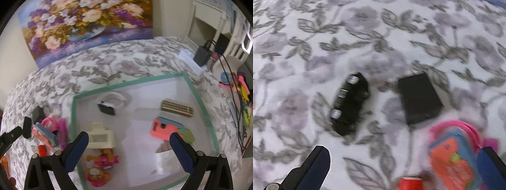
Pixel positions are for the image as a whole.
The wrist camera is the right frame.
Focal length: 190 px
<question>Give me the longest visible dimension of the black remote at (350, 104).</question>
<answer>Around 7.2 cm</answer>
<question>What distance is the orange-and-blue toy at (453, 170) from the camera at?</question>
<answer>Around 16.8 cm</answer>
